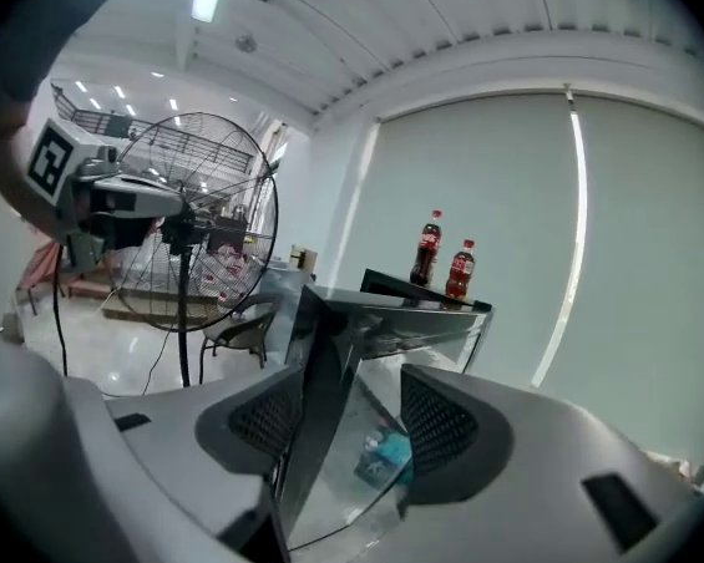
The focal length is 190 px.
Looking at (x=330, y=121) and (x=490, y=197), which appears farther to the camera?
(x=330, y=121)

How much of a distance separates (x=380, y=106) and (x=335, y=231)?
1.41m

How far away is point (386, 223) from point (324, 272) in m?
0.75

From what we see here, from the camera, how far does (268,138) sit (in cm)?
562.6

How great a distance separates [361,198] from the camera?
176.9 centimetres

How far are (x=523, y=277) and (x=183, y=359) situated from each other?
67.98 inches

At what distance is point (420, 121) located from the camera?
1316 millimetres

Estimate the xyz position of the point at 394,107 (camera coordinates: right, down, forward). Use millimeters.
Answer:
(418, -1707, 1421)

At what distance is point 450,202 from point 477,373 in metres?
1.10

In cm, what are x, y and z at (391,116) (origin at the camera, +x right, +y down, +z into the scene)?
(41.0, -169.2, 152.9)

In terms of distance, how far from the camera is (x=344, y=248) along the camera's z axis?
188.3 cm

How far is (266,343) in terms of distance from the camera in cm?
162.9

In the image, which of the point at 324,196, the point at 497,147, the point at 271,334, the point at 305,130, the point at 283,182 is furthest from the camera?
the point at 283,182

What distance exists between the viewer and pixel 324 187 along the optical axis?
1886mm

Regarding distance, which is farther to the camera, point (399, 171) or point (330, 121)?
point (330, 121)

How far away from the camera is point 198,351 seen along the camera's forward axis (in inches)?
49.45

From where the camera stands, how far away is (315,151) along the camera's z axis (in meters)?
2.18
